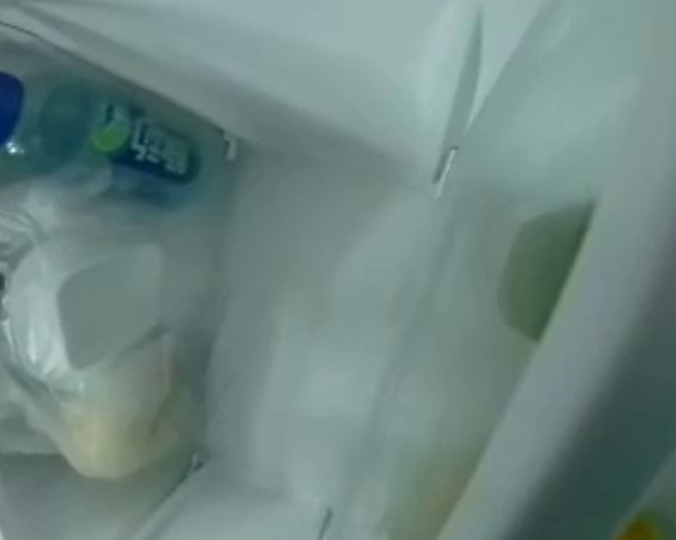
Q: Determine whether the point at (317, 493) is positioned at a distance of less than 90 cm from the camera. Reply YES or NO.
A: YES
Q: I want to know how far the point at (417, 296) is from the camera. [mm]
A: 354
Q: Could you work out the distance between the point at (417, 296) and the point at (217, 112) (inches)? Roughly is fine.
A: 9
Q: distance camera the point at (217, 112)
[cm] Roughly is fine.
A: 29
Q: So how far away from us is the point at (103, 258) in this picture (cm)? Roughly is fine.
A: 23
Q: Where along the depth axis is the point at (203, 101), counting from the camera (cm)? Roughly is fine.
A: 26
